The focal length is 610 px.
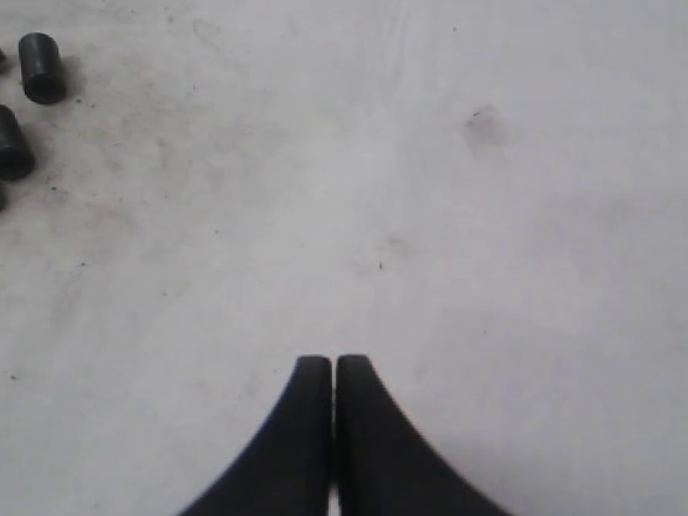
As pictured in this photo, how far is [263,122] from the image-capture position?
0.850ft

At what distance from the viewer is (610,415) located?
0.180 meters

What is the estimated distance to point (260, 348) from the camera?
0.204m

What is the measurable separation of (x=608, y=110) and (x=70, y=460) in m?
0.229

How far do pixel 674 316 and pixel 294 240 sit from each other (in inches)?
5.02

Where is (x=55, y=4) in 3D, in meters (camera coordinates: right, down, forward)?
(-0.156, -0.137, 0.323)

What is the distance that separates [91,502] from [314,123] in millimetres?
160

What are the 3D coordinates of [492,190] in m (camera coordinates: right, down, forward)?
(0.055, -0.025, 0.226)

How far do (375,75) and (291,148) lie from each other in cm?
5.2

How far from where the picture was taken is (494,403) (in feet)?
0.610

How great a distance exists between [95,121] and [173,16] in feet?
0.244

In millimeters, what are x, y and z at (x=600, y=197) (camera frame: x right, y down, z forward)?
(91, -22, 219)

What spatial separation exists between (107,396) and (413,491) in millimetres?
155

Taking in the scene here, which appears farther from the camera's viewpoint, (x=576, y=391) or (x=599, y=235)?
(x=599, y=235)

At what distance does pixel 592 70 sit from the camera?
25.1cm

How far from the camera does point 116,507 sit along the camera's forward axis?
0.184m

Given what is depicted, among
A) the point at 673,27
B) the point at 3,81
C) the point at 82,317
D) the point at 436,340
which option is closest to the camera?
the point at 436,340

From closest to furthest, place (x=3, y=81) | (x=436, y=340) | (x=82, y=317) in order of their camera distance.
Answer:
(x=436, y=340) → (x=82, y=317) → (x=3, y=81)

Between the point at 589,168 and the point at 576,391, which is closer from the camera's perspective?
the point at 576,391

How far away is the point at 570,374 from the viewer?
188 millimetres

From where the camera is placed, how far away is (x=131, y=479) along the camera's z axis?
0.188 meters

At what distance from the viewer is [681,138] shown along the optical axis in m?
0.227

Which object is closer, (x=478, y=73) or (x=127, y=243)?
(x=127, y=243)
